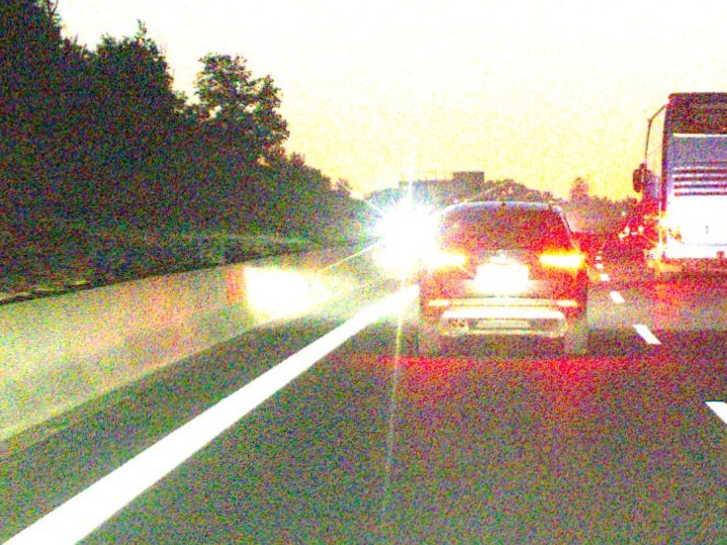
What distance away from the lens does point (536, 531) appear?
1627 cm

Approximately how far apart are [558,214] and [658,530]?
16.9 m

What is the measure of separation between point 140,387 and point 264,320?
41.4ft

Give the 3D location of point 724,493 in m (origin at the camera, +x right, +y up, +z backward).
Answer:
(1.99, -1.21, -18.62)

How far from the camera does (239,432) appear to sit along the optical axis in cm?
2299

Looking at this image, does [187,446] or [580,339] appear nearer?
[187,446]

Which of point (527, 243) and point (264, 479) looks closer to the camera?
point (264, 479)

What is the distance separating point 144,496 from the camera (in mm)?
17986

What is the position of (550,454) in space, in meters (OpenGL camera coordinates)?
(1.18, -1.14, -21.38)

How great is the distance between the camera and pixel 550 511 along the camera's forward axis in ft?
57.6

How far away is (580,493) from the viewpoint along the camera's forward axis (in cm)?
1857

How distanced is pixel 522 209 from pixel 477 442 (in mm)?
11225

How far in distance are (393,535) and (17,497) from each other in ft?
9.05

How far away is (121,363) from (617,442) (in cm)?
611

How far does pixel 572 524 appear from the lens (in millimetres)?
16799

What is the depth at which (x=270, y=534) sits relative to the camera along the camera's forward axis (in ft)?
53.1

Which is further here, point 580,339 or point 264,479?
point 580,339

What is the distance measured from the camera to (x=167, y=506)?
56.9 ft

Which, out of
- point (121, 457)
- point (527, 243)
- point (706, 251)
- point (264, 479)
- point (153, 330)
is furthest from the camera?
point (706, 251)

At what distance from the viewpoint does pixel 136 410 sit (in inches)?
1000

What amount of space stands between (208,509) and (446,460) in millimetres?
3704

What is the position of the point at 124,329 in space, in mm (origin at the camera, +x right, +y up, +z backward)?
(-1956, -468, -27868)

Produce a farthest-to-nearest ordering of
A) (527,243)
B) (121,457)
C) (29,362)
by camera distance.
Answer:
1. (527,243)
2. (29,362)
3. (121,457)
